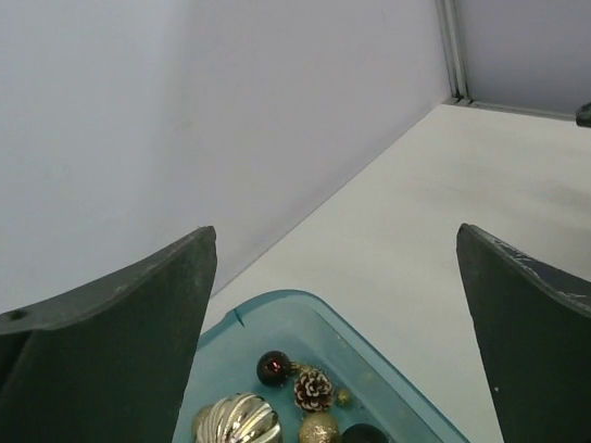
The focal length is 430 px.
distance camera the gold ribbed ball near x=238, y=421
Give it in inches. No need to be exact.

14

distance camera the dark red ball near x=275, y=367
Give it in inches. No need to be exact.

17

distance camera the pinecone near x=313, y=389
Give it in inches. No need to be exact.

16

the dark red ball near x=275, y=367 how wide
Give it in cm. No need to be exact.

4

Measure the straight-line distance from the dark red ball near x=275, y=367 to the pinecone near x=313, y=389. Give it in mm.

55

